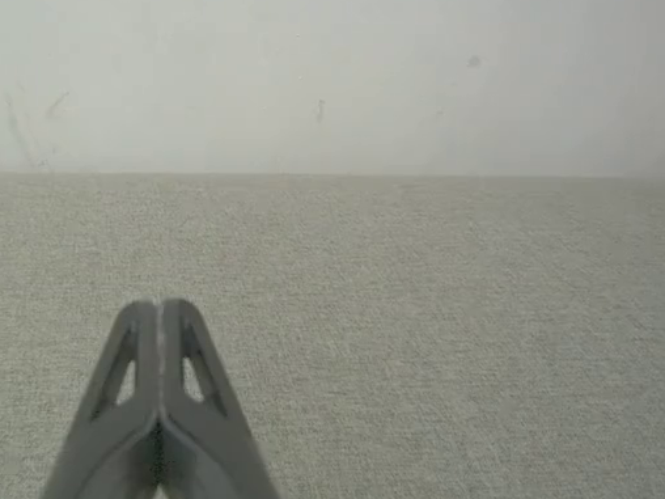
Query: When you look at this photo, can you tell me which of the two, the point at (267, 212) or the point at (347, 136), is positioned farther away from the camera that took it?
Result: The point at (347, 136) lies farther out.
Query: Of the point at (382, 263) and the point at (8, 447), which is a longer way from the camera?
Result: the point at (382, 263)
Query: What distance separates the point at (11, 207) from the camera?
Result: Depth: 35.2cm.
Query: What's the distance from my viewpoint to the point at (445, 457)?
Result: The point at (445, 457) sits about 24.5cm away.
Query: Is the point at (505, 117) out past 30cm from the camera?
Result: yes
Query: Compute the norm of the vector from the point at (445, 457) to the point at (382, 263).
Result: roughly 12.1cm
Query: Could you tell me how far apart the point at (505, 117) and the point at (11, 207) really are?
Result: ~45.5cm
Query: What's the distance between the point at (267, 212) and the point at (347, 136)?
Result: Somewhere around 24.4cm.
